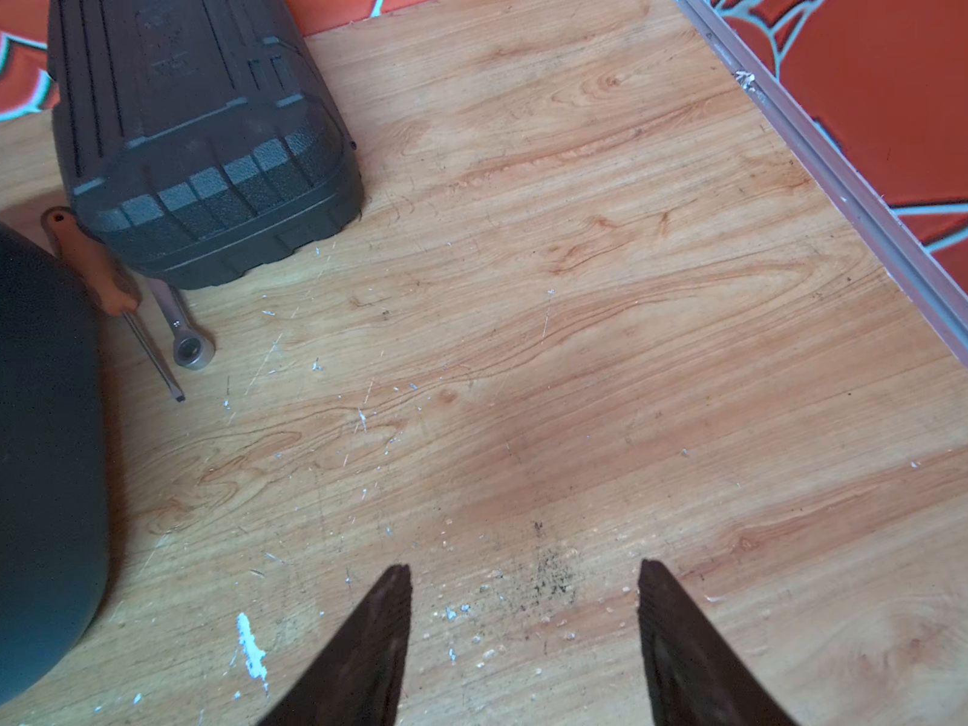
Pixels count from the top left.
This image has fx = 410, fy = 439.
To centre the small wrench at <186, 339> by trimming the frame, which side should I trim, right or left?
Right
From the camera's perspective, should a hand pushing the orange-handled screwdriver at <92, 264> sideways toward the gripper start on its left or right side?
Left
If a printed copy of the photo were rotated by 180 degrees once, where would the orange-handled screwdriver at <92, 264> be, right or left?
Right
